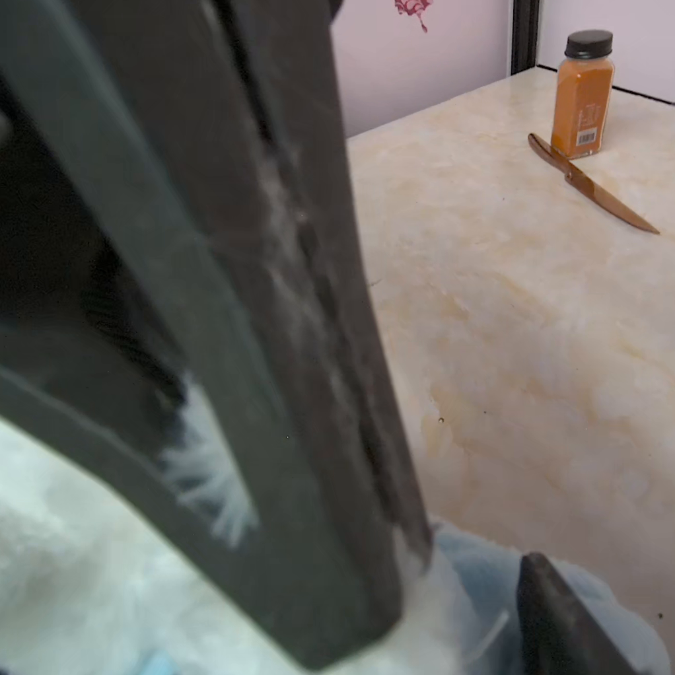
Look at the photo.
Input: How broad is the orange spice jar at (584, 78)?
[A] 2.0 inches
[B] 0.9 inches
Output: [A]
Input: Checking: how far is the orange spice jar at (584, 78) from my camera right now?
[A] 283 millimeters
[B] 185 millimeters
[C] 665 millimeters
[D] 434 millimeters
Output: [D]
